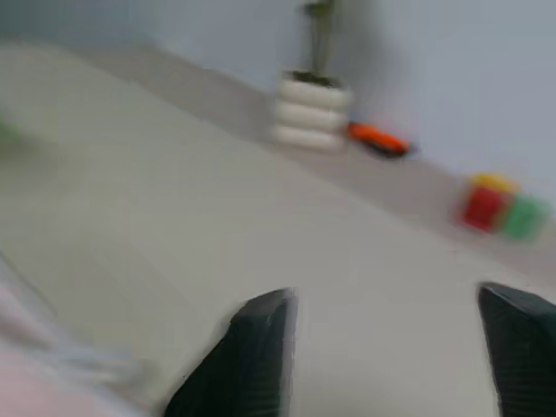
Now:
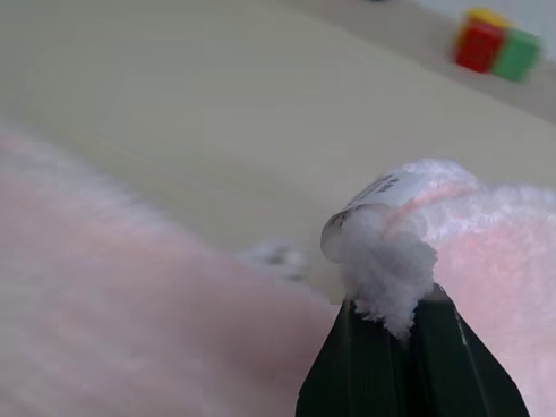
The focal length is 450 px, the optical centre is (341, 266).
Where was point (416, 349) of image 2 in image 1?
on the gripper
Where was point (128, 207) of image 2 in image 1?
[66, 381]
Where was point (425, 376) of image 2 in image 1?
on the gripper
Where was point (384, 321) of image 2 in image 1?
moved
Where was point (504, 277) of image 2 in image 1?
out of view
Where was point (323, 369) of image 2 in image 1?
on the gripper
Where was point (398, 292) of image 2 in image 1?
out of view
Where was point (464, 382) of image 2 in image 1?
on the gripper
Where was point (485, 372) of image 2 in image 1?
on the gripper
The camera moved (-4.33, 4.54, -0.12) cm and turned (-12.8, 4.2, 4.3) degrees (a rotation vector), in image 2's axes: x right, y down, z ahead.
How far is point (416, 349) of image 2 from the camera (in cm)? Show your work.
Match in image 1: it moves with the camera, so can't triangulate
Depth by eye ≈ 6.7 cm
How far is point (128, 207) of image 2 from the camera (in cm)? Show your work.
Match in image 1: (66, 381)
Lens distortion: small
Corrected for the turn = (66, 381) rotated by (12.8, -4.2, -4.3) degrees = (36, 303)
Disparity in y = 303 − 207 = 96 px
Pixels from centre = 303 − 266 = 37 px
Depth = (focal length × move down − pixels from centre × move ahead) / disparity = (450 × 4.54 − 37 × (-0.12)) / 96 = (2043 − (-4.44)) / 96 = 2047.44 / 96 = 21.3 cm
